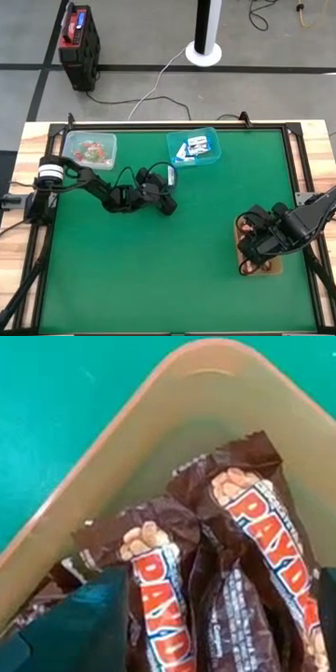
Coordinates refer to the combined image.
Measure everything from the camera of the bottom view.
In camera coordinates, pixel (x=119, y=496) has a depth of 20.0 cm.
The camera depth at pixel (x=252, y=655) is 15.4 cm.
From the lens, pixel (x=34, y=477) is about 20.2 cm away.
The distance between the camera and pixel (x=92, y=592) comes out to 9.1 cm.
As far as I can tell, pixel (x=3, y=363) is 20.2 cm from the camera.
Relative to the camera, pixel (x=113, y=582) sits at a depth of 9.6 cm.
Looking through the camera, pixel (x=87, y=430) is about 20.2 cm away.
